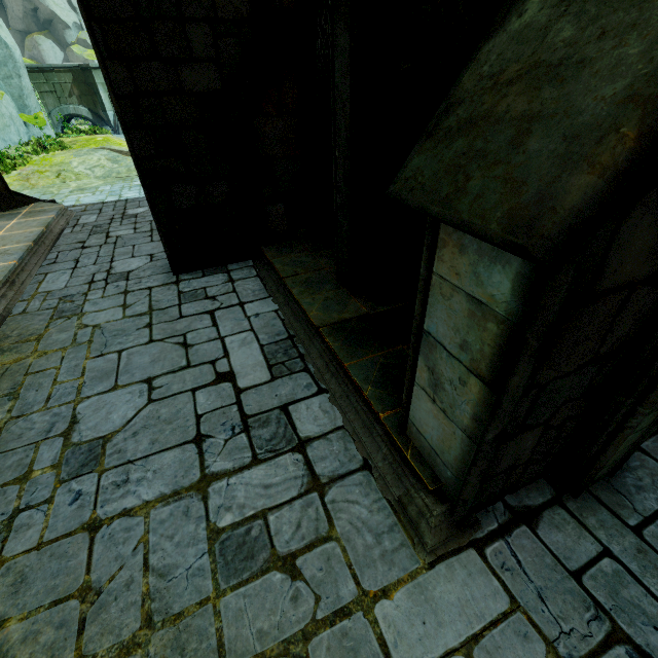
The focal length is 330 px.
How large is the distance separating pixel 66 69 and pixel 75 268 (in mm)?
29387

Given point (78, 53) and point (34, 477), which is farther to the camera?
point (78, 53)

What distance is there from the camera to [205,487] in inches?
118

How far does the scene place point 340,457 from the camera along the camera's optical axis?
10.5ft

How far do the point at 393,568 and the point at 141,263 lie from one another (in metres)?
7.15

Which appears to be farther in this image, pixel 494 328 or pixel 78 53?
pixel 78 53

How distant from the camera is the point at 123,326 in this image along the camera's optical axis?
16.9ft

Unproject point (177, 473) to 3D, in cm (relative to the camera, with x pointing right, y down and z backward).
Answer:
(-144, 137, -312)

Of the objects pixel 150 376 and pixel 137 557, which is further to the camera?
pixel 150 376

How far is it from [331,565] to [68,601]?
1.90 metres

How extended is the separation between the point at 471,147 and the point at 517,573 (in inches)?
112

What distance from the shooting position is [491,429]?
191cm

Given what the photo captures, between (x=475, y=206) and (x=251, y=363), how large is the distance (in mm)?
3566

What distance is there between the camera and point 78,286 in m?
6.30

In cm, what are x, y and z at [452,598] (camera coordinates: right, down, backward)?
(86, 187, -229)

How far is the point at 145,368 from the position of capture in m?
4.32

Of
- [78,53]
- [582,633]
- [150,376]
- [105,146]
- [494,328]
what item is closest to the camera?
[494,328]

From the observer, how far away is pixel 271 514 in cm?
279

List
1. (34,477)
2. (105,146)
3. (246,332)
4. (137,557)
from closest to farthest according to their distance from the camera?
(137,557) < (34,477) < (246,332) < (105,146)

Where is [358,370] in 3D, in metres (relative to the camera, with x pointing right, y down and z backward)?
(0.33, 0.47, -3.72)

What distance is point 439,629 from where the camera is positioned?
2162 millimetres

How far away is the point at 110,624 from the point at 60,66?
1424 inches

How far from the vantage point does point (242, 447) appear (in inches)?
131
